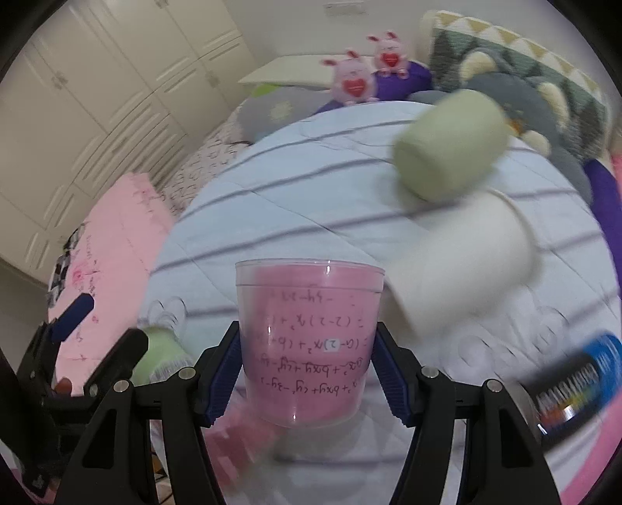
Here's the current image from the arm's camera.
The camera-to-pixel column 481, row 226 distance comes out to 10.2 centimetres.
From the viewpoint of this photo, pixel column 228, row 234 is 23.3 centimetres away.
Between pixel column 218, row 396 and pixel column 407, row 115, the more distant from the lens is pixel column 407, row 115.
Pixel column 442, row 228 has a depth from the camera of 12.0 centimetres.
